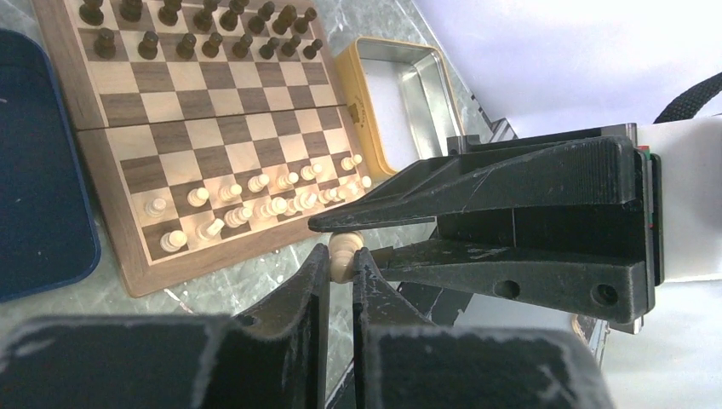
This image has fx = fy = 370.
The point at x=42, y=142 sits 29.7 centimetres from the camera.
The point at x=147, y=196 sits 31.7 centimetres from the camera.
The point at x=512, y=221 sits 16.6 centimetres from the camera.
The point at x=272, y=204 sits 33.9 centimetres from the camera.
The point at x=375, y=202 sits 16.7 centimetres from the camera.
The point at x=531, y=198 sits 13.6 centimetres from the camera.
